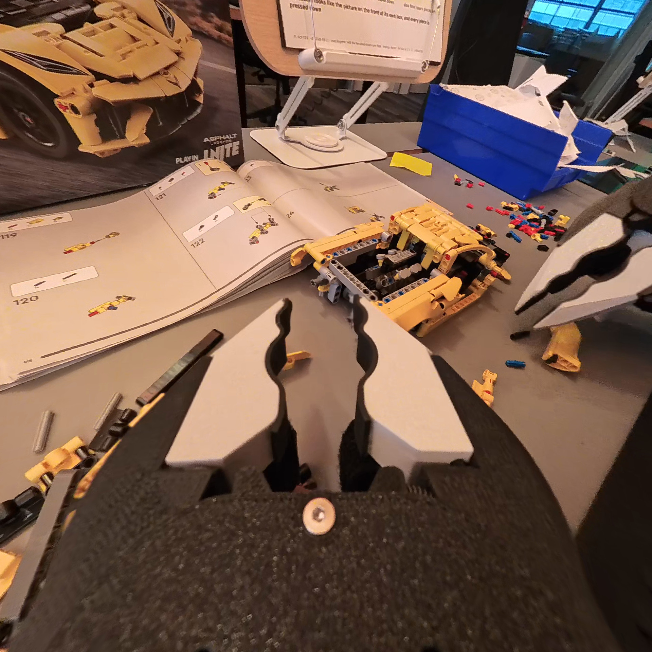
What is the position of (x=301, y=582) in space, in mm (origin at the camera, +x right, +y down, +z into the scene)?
(-4, 39, 42)

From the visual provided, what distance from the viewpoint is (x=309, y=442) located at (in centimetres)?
17.7

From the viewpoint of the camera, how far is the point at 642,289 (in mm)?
199

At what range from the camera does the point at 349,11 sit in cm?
33.6

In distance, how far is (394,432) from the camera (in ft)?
0.225

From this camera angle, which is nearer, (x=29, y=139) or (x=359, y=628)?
(x=359, y=628)

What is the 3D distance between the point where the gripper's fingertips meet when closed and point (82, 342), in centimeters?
17.7

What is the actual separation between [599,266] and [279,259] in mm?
278

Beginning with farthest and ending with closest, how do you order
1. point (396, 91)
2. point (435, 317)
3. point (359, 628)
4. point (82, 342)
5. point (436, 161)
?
point (396, 91) > point (436, 161) > point (435, 317) > point (82, 342) > point (359, 628)

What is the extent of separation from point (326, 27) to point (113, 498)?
0.482m

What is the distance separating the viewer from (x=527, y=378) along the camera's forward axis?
0.779 feet

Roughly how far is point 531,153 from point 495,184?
71 mm

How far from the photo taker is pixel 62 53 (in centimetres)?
23.3

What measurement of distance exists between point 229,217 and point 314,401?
19.9 centimetres

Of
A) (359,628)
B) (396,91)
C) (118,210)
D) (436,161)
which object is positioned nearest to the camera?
(359,628)

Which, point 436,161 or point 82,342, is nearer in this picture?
point 82,342

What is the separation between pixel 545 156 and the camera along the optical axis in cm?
43.8

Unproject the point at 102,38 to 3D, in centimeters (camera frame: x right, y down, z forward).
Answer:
(-19.9, -25.6, 24.3)

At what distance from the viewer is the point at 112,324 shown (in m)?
0.205

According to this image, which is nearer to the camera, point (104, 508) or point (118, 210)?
point (104, 508)

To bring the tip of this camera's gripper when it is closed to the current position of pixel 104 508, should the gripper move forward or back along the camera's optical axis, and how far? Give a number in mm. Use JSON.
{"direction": "back", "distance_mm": 99}

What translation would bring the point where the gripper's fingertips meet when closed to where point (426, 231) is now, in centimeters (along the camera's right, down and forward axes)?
(8.7, -6.8, 8.5)

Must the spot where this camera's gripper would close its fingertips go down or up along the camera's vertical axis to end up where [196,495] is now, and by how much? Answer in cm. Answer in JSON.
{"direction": "down", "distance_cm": 4.9}

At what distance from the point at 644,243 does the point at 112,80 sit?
48.7 cm

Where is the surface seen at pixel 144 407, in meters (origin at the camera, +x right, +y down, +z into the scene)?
(-0.112, 0.050, 0.169)

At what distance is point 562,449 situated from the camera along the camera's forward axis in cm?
20.0

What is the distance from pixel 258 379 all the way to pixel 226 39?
0.415m
